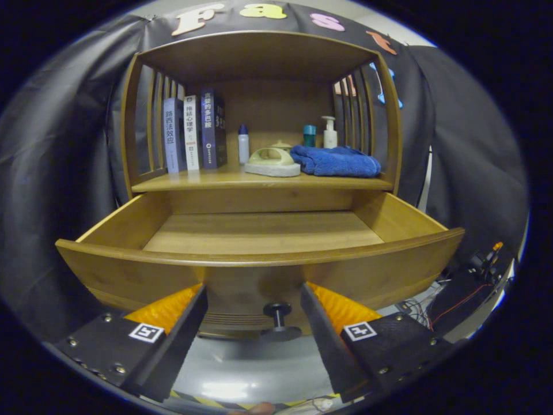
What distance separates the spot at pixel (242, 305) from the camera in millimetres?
around 146 millimeters

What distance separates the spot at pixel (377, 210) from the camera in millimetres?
around 384 millimeters

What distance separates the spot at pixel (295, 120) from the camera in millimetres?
around 600 millimeters

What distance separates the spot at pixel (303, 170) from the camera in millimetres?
around 408 millimeters

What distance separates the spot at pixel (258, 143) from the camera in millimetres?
around 620 millimeters

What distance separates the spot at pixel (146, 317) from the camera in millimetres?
around 70 millimeters

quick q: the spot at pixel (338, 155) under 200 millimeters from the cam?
no

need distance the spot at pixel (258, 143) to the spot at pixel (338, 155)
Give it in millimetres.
around 336 millimeters

